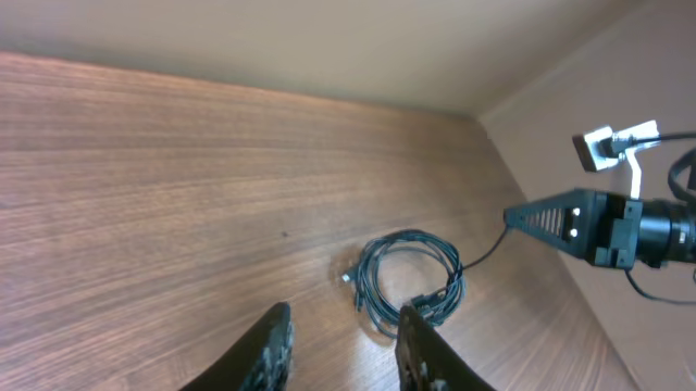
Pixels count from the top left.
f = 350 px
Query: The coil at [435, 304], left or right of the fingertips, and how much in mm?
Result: 107 mm to the right, more or less.
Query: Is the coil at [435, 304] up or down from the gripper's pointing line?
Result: Move the gripper down.
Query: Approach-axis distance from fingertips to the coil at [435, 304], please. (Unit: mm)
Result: 261 mm along the approach axis.
